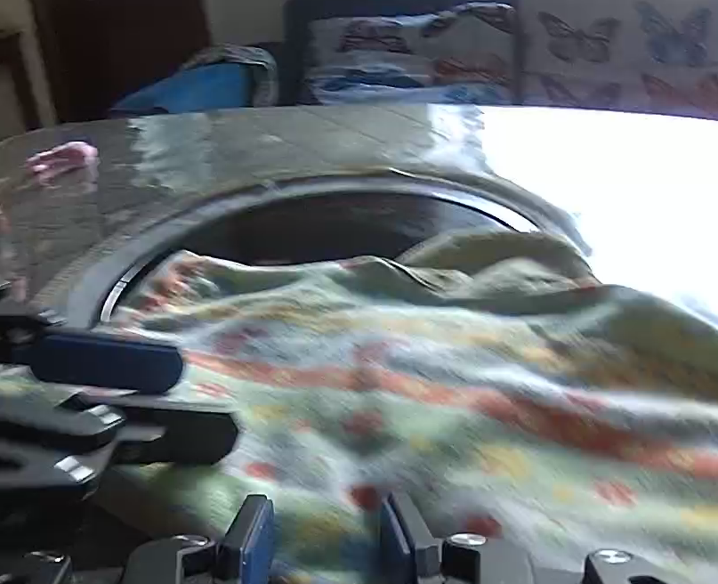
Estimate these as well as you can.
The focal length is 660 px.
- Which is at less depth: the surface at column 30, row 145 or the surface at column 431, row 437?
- The surface at column 431, row 437.
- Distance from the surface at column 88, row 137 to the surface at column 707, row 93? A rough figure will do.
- 58 inches.
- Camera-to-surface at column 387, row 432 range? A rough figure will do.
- 7 inches.
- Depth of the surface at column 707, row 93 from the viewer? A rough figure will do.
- 59 inches.
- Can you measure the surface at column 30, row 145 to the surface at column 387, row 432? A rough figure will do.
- 27 inches.
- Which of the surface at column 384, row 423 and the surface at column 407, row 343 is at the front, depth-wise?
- The surface at column 384, row 423.
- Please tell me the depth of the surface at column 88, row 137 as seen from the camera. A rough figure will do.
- 27 inches.
